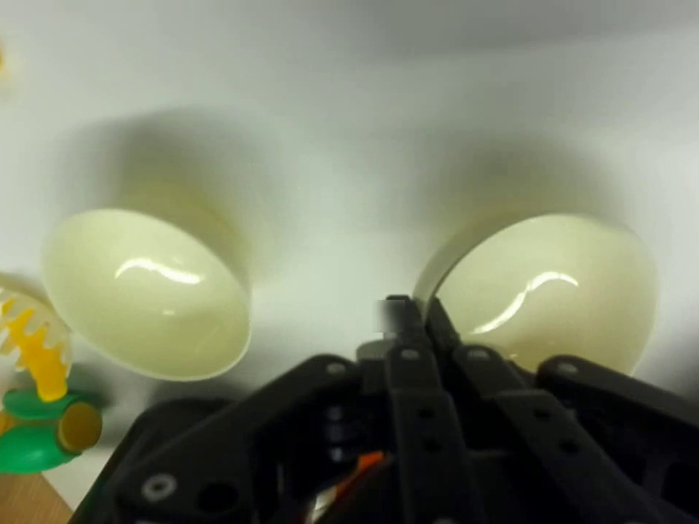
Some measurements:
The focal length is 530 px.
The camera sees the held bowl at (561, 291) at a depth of 19.3 cm.
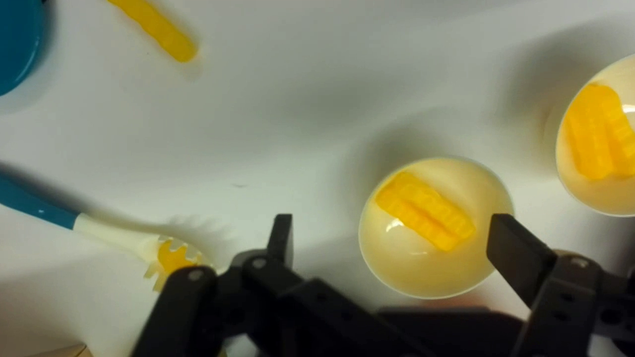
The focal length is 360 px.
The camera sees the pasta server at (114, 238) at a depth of 22.8 cm.
